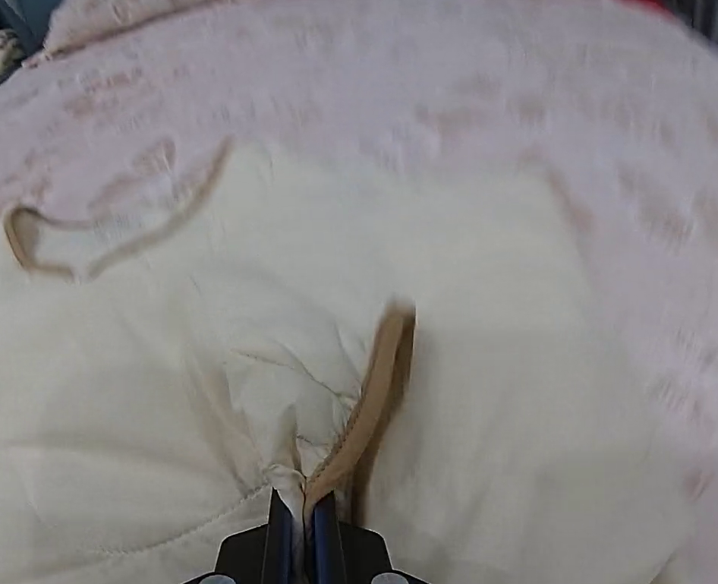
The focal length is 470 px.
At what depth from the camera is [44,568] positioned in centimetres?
13.5

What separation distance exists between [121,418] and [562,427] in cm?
18.0

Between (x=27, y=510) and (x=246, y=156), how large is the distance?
266mm

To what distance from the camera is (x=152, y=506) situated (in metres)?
0.15

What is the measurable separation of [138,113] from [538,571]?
20.92 inches

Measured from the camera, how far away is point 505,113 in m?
0.37

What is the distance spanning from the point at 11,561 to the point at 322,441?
153 mm

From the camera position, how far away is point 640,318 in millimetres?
212

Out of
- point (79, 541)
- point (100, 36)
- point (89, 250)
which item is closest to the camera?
point (79, 541)

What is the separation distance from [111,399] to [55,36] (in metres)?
1.16

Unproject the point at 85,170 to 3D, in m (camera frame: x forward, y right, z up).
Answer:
(0.376, -0.248, 0.125)

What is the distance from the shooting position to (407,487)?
0.14m

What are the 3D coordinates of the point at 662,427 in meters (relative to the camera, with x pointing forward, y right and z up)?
(0.169, 0.136, -0.051)

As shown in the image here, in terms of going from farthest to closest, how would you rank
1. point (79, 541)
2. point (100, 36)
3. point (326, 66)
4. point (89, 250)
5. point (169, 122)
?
point (100, 36) > point (326, 66) > point (169, 122) > point (89, 250) > point (79, 541)

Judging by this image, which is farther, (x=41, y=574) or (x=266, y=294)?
(x=266, y=294)

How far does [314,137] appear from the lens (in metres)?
0.35

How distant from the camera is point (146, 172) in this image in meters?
0.35

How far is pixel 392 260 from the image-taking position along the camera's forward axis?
8.58 inches

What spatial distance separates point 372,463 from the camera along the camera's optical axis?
0.14 meters

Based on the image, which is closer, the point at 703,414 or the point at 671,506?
the point at 671,506

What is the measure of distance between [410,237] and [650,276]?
0.471 ft

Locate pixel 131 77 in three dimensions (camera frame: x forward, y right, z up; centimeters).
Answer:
(57.8, -31.4, 33.0)
